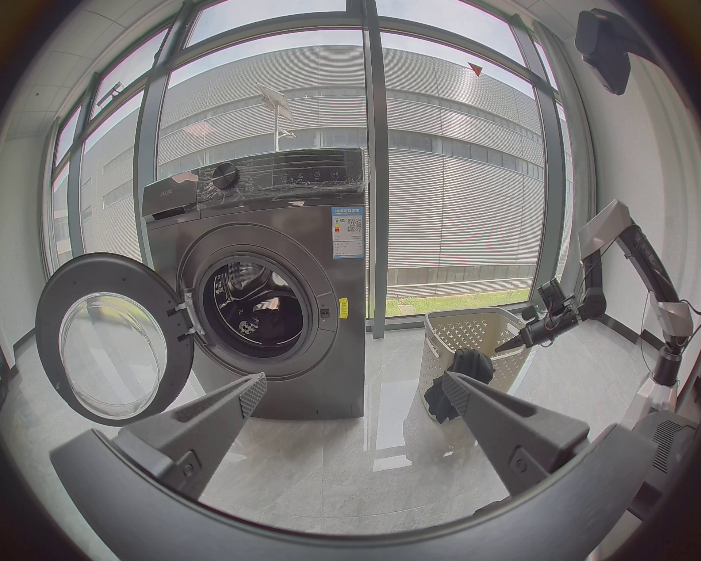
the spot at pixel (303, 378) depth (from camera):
0.52 m
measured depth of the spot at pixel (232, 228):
0.38 m
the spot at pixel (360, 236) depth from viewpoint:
0.41 m
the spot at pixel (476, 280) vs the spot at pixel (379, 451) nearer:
the spot at pixel (379, 451)
